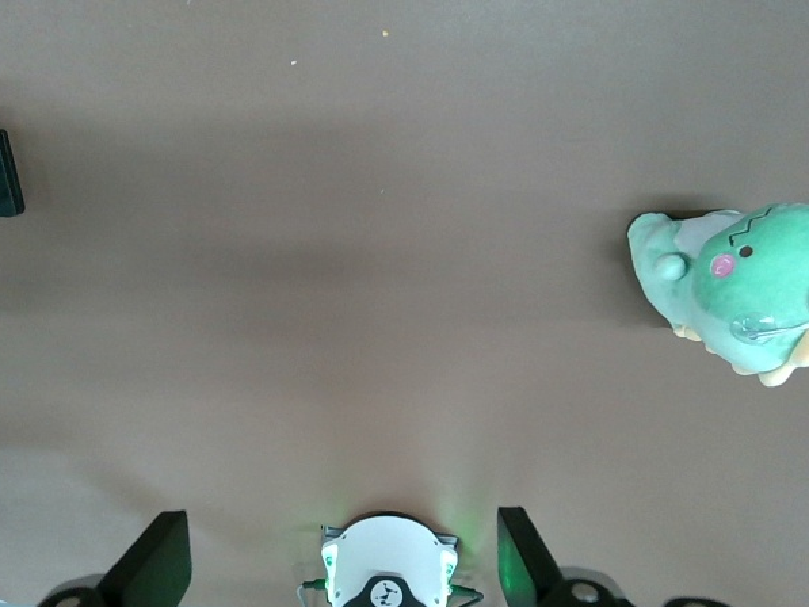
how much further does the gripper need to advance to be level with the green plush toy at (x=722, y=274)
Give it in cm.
22.1cm
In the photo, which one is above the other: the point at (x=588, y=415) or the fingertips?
the point at (x=588, y=415)
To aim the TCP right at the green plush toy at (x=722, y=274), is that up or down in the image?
up
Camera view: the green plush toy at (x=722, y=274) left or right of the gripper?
right
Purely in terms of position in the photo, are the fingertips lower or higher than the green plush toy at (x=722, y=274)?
lower
